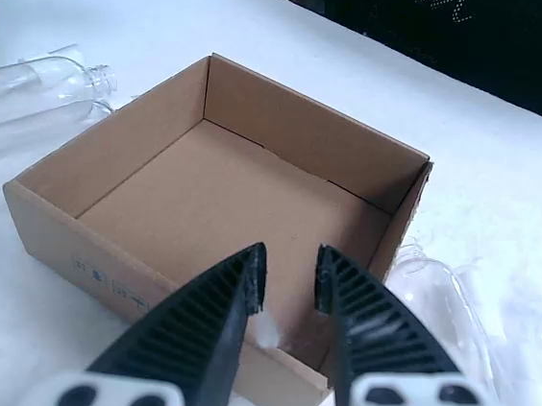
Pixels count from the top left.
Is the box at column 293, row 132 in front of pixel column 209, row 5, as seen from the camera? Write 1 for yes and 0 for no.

1

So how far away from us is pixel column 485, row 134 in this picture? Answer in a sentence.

The range from the camera to pixel column 485, row 134 is 372 millimetres.

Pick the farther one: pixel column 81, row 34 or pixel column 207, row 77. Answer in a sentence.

Of pixel column 81, row 34 and pixel column 207, row 77, the camera is farther from pixel column 81, row 34.

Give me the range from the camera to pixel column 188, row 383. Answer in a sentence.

Seen from the camera, pixel column 188, row 383 lies at a depth of 84 millimetres.

